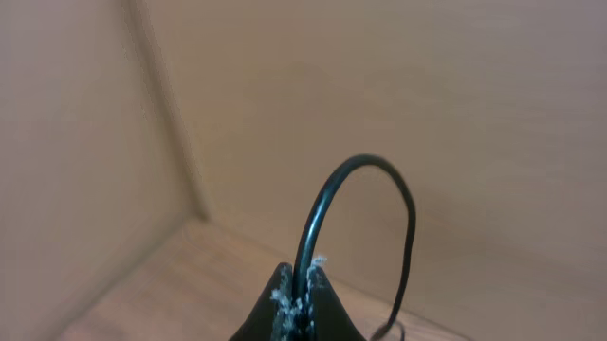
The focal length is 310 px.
So which is further, the spot at pixel column 487, row 43 or the spot at pixel column 556, row 251? -> The spot at pixel column 556, row 251.
For this image, determine the depth of the spot at pixel column 111, row 48. -> Around 49.9 cm.
What's the range from the camera to the spot at pixel column 575, row 254? -> Around 31.6 cm.
Compare the depth of the spot at pixel column 318, row 116 and the spot at pixel column 506, row 44. Which is farther? -> The spot at pixel column 318, row 116.
Does the gap between the lens and the spot at pixel column 321, row 20 exceed 50 cm? -> Nope.
In the actual world, the spot at pixel column 506, row 44 is how far from the spot at pixel column 575, row 254? -> Around 23.1 cm.
what's the real distance the spot at pixel column 321, row 20 to the spot at pixel column 111, row 48 -> Around 38.1 cm.
